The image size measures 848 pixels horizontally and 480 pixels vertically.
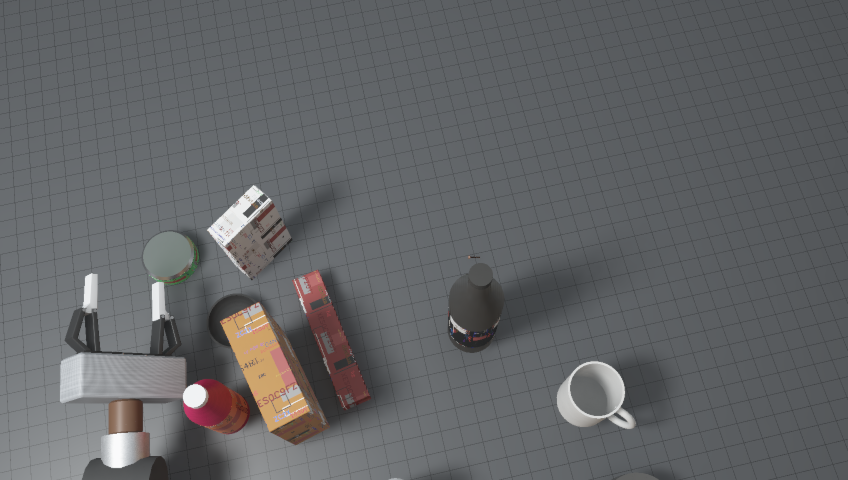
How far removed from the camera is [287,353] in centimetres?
111.9

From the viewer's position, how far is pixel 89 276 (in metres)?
1.107

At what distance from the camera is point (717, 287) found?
4.210 ft

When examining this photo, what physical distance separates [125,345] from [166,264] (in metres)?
0.143

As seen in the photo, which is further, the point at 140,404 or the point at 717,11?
the point at 717,11

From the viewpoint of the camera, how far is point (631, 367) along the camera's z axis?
4.079 ft

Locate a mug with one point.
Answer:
(593, 396)

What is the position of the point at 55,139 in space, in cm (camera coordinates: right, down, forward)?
(-64.3, -17.5, 139.2)

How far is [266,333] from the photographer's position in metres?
1.068

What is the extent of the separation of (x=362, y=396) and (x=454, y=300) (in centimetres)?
23.8

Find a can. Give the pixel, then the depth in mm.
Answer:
(170, 257), 1279 mm

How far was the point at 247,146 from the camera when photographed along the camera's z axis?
1.381 m

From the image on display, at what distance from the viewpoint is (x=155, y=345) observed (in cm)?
115.4

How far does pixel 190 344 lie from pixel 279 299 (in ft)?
0.511

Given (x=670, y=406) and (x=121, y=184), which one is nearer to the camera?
(x=670, y=406)

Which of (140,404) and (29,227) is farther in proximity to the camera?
(29,227)

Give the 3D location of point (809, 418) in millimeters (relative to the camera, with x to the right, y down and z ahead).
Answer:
(586, 271, 1213)

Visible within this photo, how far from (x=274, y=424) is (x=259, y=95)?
634mm

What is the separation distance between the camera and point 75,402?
1.065 metres
